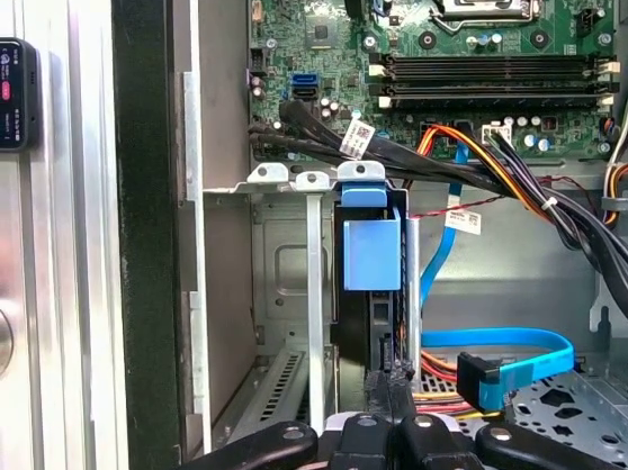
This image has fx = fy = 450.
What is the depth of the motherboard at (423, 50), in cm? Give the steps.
Actual size: about 24.1 cm
Endpoints: (250, 50), (613, 50)
Size in pixels = 613 - 250 = 363 px
Distance = focal length * actual size / size in pixels = 450 * 24.1 / 363 = 29.9 cm
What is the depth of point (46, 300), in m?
0.331
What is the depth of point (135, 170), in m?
0.147
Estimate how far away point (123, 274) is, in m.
0.149
